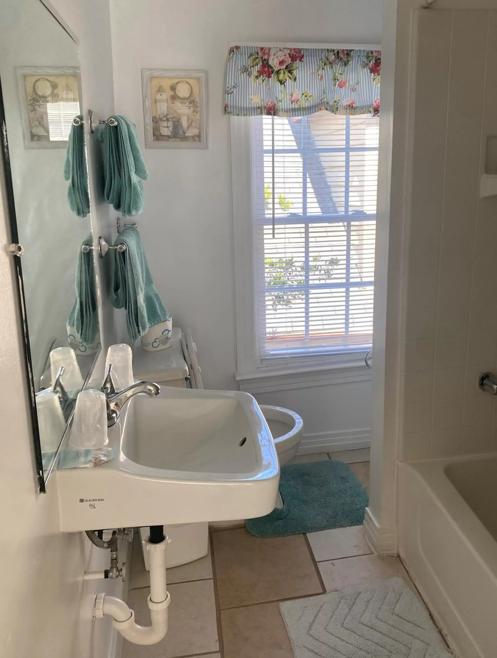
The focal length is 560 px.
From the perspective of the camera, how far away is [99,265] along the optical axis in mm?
1881

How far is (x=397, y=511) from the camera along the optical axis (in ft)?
7.31

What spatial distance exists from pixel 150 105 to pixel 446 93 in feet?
4.32

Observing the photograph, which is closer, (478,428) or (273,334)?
(478,428)

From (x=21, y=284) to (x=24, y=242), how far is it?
0.29 feet

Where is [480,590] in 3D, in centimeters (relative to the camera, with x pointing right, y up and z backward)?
(69, -78, -165)

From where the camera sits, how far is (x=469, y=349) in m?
2.10

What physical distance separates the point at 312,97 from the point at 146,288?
119 cm

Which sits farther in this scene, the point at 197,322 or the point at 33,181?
the point at 197,322

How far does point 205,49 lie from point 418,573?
238 cm

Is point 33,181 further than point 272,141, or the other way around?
point 272,141

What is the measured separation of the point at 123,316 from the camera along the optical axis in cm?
252

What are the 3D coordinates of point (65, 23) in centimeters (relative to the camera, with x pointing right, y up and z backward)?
(-45, 75, -137)

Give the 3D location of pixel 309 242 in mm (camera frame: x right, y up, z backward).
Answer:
(317, 449, -2877)

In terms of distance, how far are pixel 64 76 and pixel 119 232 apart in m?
1.19

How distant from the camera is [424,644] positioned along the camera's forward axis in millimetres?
1825

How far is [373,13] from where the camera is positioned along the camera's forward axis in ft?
8.70

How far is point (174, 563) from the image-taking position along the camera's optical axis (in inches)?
87.4

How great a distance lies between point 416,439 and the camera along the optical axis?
2.15 meters

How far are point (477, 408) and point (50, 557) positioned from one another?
1.69 meters

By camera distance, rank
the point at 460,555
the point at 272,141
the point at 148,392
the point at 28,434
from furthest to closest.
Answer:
the point at 272,141
the point at 460,555
the point at 148,392
the point at 28,434

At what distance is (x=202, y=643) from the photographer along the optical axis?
6.12 ft

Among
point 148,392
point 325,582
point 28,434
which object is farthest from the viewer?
point 325,582
